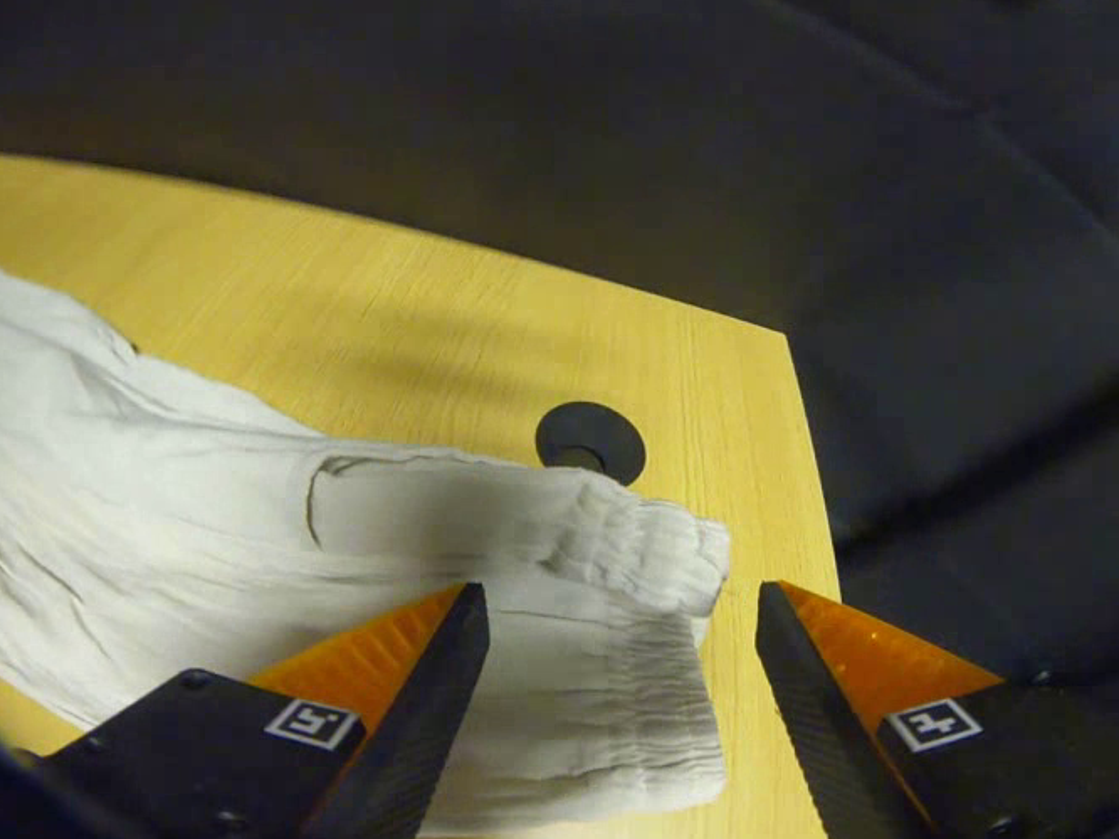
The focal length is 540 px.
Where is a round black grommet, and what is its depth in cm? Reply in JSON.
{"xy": [588, 439], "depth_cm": 26.5}
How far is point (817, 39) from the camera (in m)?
0.203
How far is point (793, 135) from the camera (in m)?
0.256
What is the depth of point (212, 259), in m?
0.265
